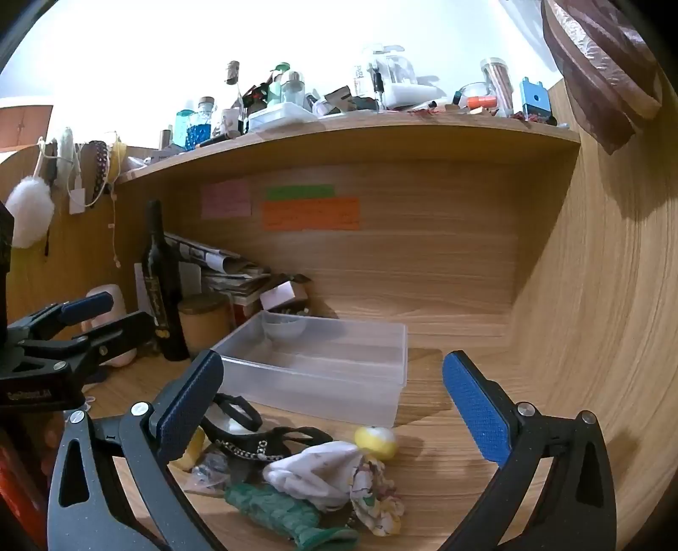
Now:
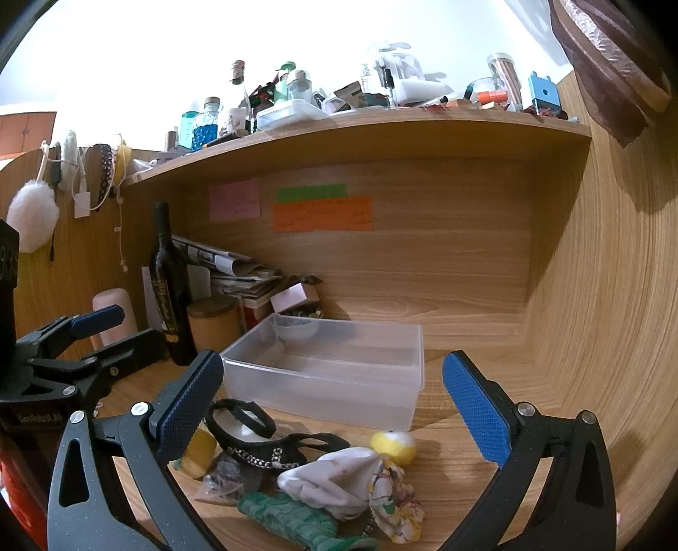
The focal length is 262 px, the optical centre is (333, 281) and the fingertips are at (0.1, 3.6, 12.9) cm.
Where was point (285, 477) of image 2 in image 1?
[270, 469]
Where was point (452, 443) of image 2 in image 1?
[434, 440]
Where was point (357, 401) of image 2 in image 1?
[341, 397]
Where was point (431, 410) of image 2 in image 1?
[413, 408]
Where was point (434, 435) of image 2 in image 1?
[416, 431]
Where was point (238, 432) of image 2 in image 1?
[226, 426]
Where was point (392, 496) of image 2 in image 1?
[371, 489]
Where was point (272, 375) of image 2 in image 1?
[260, 371]
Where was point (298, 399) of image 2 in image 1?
[285, 394]
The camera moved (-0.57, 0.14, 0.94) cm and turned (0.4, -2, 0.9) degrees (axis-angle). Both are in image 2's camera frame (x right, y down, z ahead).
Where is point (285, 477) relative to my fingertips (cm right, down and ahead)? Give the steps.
In image 1: (270, 469)
Lens distortion: too large to triangulate
Estimated depth ≈ 16.6 cm
Right of the camera ≈ -3.9 cm
Down from the camera ≈ 15.9 cm
Offset = (right, down, depth) − fingertips = (-3.9, 15.9, 16.6) − (0.1, 3.6, 12.9) = (-4.0, 12.3, 3.7) cm
Between the fingers? no
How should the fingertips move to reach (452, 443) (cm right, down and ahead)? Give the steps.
In image 1: (434, 440)
Lens distortion: too large to triangulate
Estimated depth ≈ 23.0 cm
Right of the camera ≈ 13.3 cm
Down from the camera ≈ 18.2 cm
Offset = (right, down, depth) − fingertips = (13.3, 18.2, 23.0) − (0.1, 3.6, 12.9) = (13.2, 14.6, 10.1) cm
Between the fingers? no
